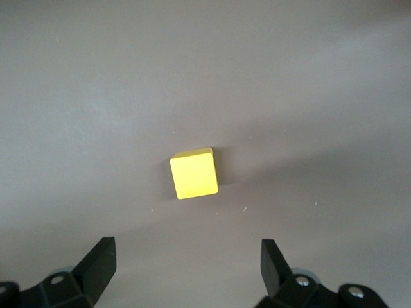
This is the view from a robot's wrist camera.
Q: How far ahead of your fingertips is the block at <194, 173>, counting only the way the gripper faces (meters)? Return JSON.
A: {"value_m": 0.130}
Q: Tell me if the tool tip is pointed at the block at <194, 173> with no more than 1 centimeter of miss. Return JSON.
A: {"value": false}
